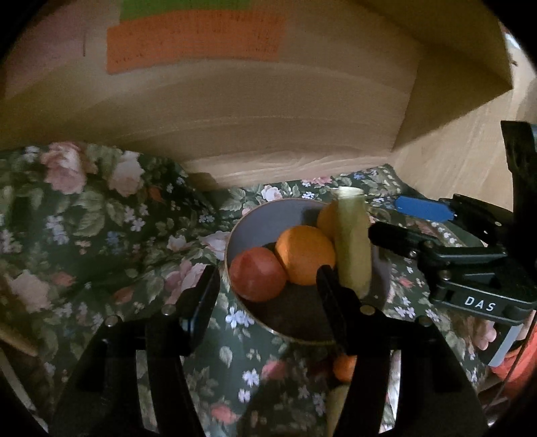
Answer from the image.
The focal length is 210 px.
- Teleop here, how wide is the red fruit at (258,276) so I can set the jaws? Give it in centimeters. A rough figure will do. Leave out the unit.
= 5
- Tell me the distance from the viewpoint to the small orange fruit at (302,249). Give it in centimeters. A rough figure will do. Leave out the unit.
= 19
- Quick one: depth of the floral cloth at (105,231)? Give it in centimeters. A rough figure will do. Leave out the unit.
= 15
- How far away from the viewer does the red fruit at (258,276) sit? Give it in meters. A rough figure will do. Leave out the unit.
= 0.16
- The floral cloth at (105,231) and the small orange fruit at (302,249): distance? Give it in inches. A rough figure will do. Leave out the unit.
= 7
